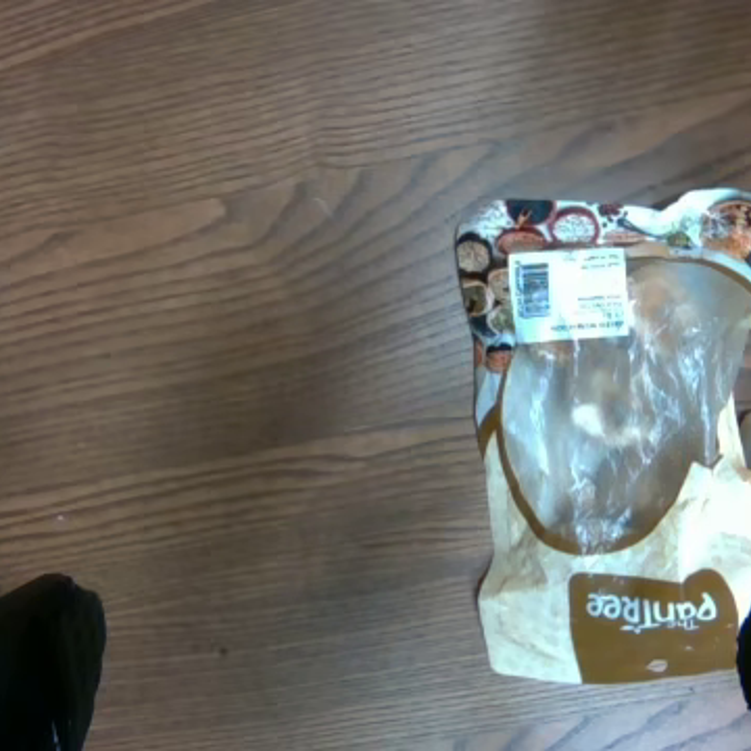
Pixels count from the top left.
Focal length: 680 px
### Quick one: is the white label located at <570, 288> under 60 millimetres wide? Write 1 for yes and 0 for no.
1

